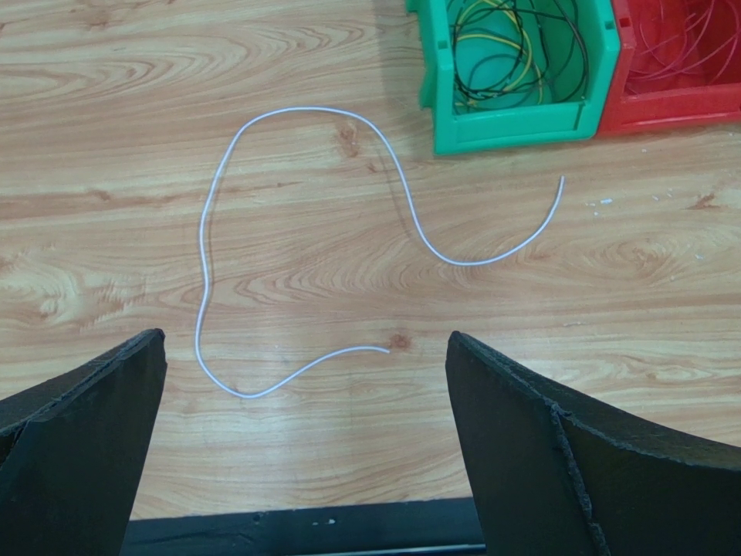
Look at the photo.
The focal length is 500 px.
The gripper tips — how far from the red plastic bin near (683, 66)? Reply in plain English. From the end effector fingertips to the red plastic bin it is 445 mm.
